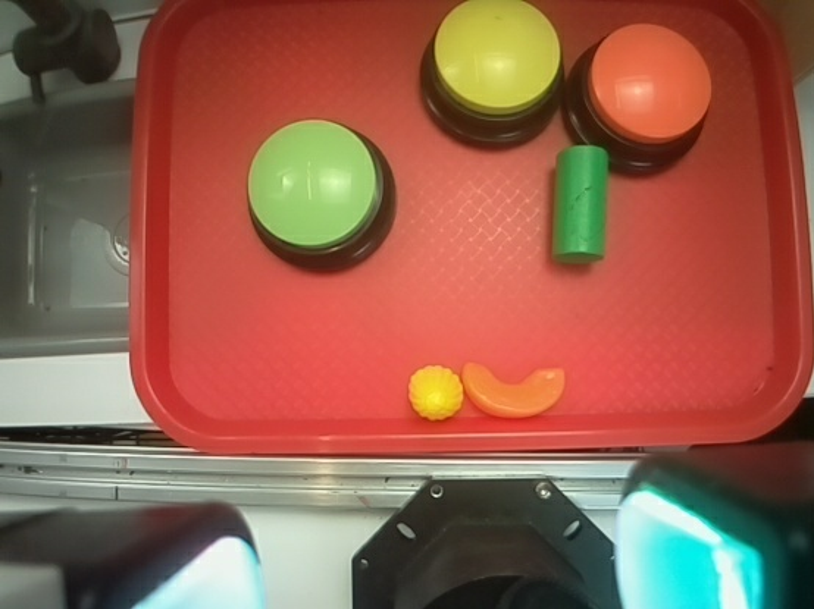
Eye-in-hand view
Q1. Give the depth of the yellow corn cob at pixel column 437, row 394 relative to the camera. Give it in millimetres. Leave out the unit.
A1. 257

Q2. I'd like to know the width of the yellow corn cob at pixel column 437, row 394. Give it in millimetres. Leave out the unit.
A2. 30

Q3. How far is the yellow button at pixel column 498, row 56 from where the picture was taken? Give it in millimetres. Leave out the unit.
A3. 260

Q4. In the actual world, the yellow corn cob at pixel column 437, row 394 is how far from the yellow button at pixel column 498, row 56? Give it in millimetres. Leave out the unit.
A4. 189

